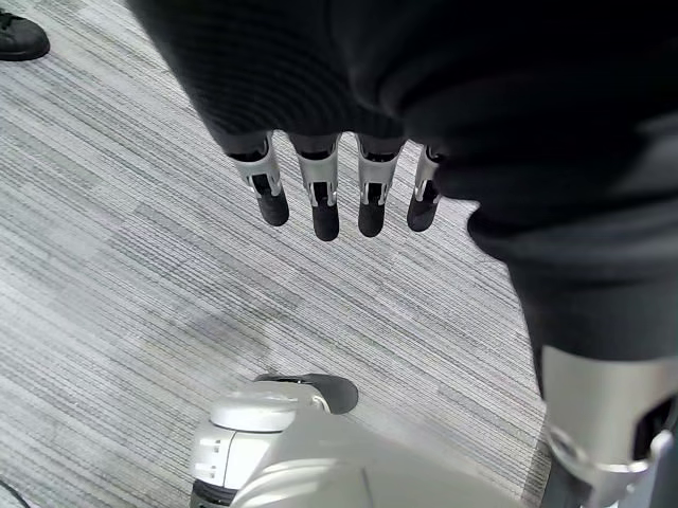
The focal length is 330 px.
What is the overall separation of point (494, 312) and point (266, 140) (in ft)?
1.953

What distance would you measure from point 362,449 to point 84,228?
1.825 feet

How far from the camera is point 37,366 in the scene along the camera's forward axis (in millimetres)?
464

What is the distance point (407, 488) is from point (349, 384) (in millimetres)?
395

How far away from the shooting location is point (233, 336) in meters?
0.521

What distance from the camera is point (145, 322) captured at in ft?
1.649

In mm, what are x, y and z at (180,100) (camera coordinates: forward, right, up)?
(590, -293, 307)

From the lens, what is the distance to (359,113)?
0.079 meters

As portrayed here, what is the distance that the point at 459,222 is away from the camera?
642 mm

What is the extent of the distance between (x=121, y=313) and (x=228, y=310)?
0.152 metres

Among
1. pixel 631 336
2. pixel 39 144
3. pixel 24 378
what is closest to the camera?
pixel 631 336

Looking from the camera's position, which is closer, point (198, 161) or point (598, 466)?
point (598, 466)

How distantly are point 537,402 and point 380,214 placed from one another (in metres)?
0.574

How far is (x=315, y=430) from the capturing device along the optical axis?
8.59 inches

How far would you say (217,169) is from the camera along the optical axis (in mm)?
574

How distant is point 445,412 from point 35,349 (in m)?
0.623

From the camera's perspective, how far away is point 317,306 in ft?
1.824

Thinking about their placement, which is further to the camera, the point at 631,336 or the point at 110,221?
the point at 110,221

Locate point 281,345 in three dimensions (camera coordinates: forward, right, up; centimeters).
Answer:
(53.1, -10.4, -11.6)

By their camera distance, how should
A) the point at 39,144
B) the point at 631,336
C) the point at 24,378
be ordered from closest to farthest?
1. the point at 631,336
2. the point at 24,378
3. the point at 39,144

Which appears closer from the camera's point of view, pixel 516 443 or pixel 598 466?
pixel 598 466

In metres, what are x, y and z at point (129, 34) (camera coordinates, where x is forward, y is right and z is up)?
(0.601, -0.393, 0.434)

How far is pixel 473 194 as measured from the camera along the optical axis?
6.3 cm
